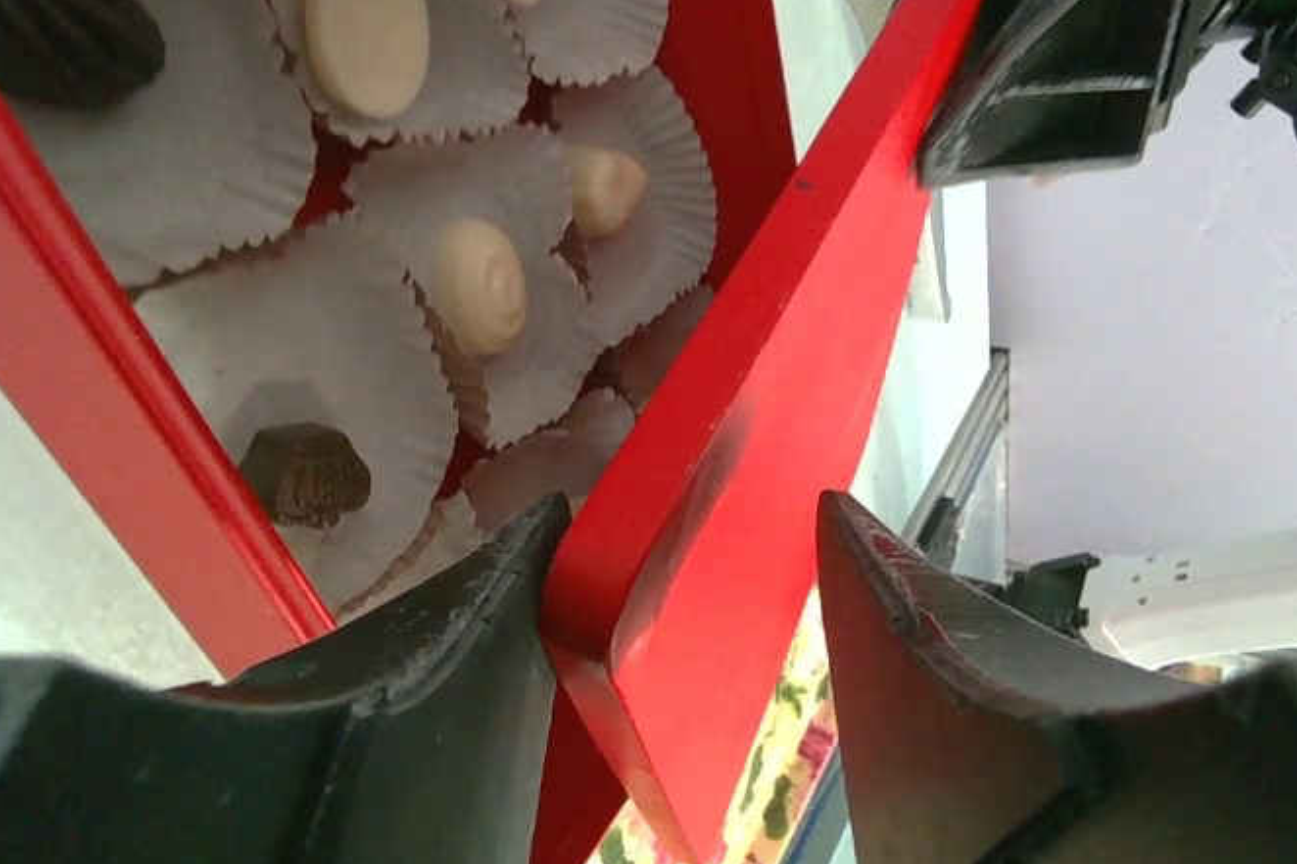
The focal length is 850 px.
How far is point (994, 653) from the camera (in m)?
0.076
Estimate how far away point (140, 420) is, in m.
0.112
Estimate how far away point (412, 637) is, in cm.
8.2
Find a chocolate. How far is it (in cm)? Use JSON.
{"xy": [302, 469], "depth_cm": 18.8}
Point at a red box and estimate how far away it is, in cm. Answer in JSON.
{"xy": [682, 567], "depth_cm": 13.3}
